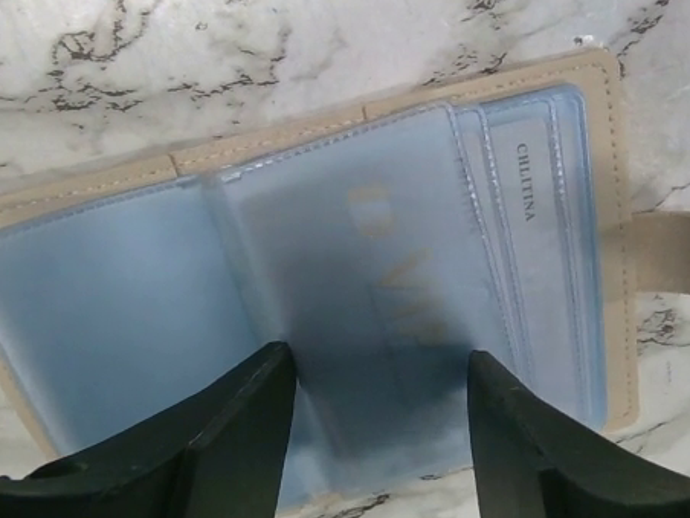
> Estimate the distance that separates point (590, 77) and point (277, 352). Give it in inches. Digits only.
4
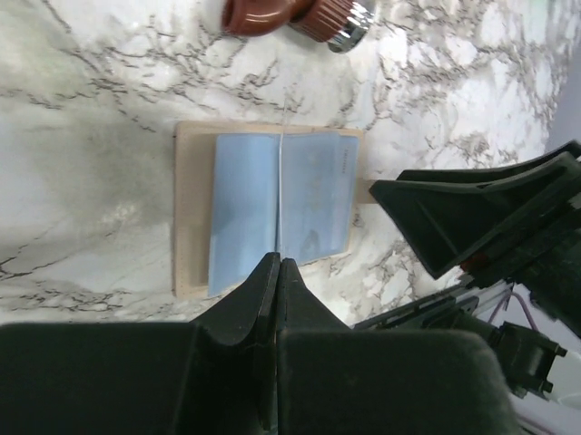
> Estimate the distance that separates point (66, 175) and point (14, 216). Give it in inches. Digits only.
1
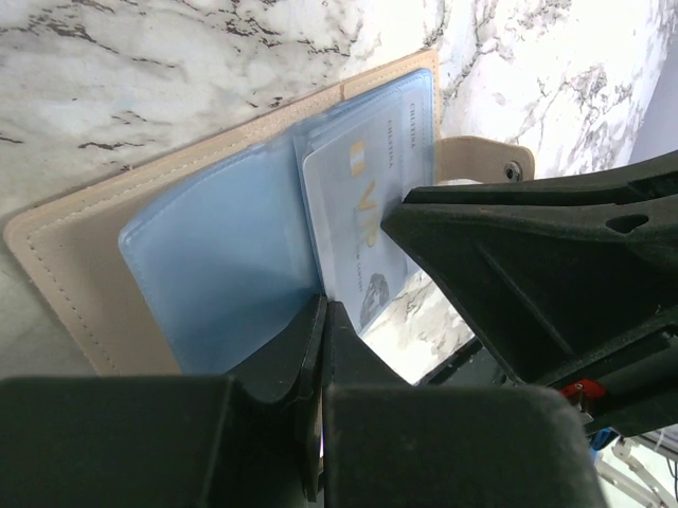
> Estimate the distance that separates point (22, 293) and point (422, 354). Give it in inches. Digits only.
9
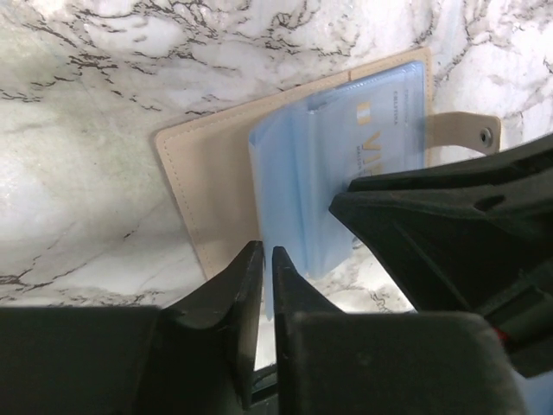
> Estimate the distance that separates point (235, 314) and point (243, 115). Give it in inches. Digits only.
4
